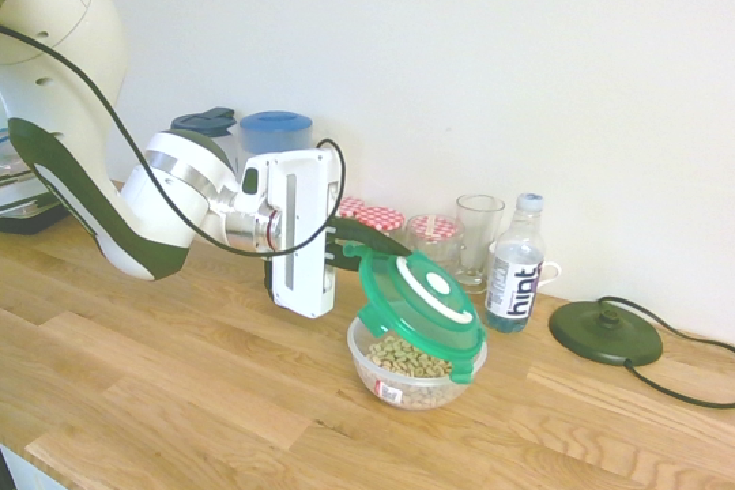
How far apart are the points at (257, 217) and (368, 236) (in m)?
0.136
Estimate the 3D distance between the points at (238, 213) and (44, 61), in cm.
28.4
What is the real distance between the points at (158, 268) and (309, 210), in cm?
18.0
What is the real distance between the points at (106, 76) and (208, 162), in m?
0.191
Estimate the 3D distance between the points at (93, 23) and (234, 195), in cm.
28.6
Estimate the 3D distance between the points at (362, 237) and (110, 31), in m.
0.309
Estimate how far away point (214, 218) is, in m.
0.660
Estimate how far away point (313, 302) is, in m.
0.645
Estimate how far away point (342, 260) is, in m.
0.612
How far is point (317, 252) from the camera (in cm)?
61.9
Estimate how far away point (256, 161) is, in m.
0.610
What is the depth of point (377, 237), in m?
0.588
